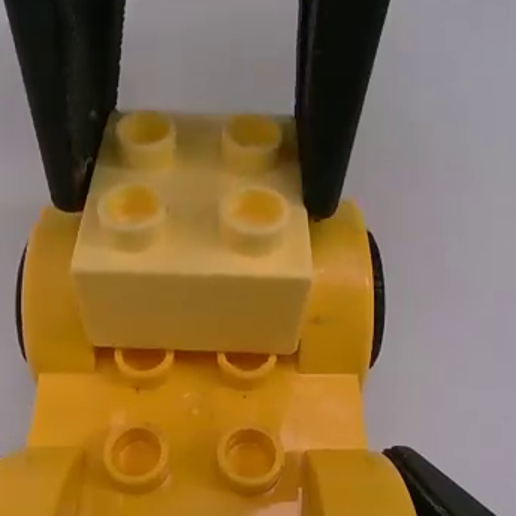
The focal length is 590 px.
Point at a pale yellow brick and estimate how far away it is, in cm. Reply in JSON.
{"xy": [192, 283], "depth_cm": 7.8}
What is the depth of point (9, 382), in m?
0.12
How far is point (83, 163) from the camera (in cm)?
8.4
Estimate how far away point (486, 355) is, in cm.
11.5
